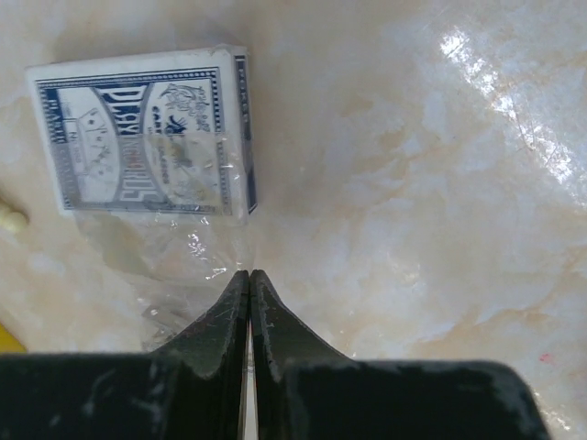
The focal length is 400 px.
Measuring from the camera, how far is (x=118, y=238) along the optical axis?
17.9cm

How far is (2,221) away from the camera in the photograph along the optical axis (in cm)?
19.4

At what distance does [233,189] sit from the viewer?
0.151 m

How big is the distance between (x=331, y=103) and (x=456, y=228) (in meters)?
0.068

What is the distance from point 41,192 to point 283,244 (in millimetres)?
129

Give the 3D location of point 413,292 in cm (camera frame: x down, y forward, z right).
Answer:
(3.1, 17.2, 5.0)

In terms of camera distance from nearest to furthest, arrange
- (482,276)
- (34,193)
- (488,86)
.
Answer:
(488,86) < (482,276) < (34,193)

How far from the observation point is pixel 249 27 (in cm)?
14.7

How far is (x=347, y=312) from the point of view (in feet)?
0.598

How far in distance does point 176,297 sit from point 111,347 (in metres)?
0.069

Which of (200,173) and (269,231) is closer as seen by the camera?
(200,173)

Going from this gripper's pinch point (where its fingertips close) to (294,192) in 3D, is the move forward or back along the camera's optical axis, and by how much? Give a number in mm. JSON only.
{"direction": "forward", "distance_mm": 18}

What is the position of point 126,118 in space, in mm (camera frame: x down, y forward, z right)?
(-39, 148, -65)

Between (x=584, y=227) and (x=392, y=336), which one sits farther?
(x=392, y=336)

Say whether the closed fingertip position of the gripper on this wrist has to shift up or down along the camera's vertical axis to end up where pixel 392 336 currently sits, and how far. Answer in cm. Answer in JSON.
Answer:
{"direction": "down", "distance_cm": 3.1}

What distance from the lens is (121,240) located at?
17.9cm

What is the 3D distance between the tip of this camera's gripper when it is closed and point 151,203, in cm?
5.3

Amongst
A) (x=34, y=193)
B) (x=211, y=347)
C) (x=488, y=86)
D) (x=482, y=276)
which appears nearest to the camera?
(x=211, y=347)

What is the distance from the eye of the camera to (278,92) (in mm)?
153

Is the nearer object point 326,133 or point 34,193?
point 326,133

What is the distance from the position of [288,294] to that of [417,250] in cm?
6.1

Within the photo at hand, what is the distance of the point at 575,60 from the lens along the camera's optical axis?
0.433ft

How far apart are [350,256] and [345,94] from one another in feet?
0.217

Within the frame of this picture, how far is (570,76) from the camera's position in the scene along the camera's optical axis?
0.134 m

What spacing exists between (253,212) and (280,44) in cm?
6.8

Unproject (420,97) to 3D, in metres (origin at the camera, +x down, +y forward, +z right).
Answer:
(-0.043, 0.144, 0.045)

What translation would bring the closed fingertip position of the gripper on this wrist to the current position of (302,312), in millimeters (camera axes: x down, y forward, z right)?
(22, 39, 20)
